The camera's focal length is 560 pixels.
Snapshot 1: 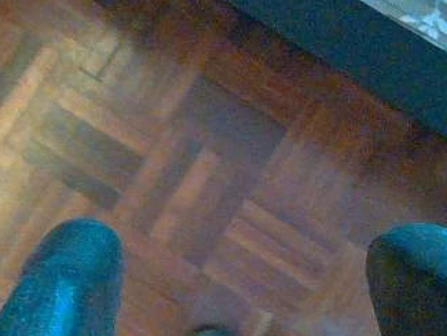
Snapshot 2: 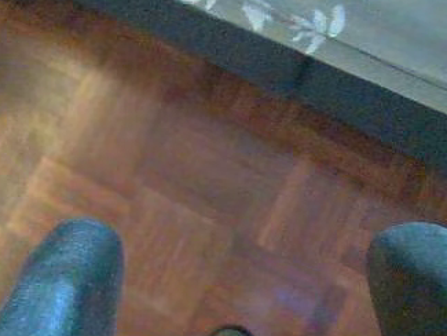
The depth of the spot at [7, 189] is 68.2 centimeters.
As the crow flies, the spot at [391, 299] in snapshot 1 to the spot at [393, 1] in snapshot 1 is 44.2 centimeters.
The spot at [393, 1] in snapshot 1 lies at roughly 48.9 centimeters from the camera.
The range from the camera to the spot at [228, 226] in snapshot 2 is 67.5 centimeters.
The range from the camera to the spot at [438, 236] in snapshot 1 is 9.2 centimeters.
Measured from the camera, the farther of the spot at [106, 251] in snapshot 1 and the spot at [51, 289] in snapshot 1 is the spot at [106, 251] in snapshot 1.
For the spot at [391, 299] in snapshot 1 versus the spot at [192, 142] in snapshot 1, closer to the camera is the spot at [391, 299] in snapshot 1.
